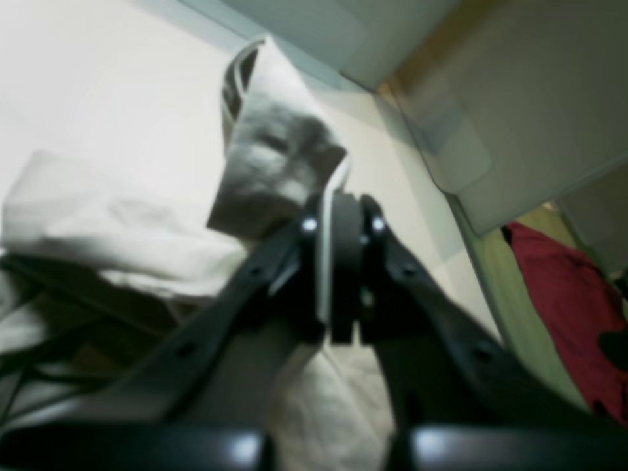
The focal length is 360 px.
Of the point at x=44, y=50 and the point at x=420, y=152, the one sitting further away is the point at x=420, y=152.
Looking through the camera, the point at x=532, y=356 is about 56.9 centimeters away.
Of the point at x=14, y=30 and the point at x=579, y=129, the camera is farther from the point at x=579, y=129.
